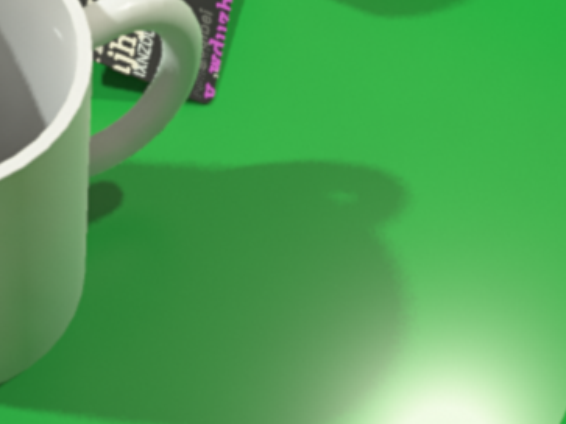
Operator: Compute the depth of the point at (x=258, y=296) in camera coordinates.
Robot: Roughly 42.9 centimeters.
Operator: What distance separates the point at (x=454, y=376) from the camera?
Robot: About 42.4 centimeters.
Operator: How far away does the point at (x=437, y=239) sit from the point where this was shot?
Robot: It's roughly 44.5 centimeters from the lens.
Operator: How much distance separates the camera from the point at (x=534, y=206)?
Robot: I'd estimate 45.5 centimeters.
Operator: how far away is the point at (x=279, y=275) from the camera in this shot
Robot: I'd estimate 43.4 centimeters.
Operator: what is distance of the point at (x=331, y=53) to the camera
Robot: That's 47.5 centimeters.
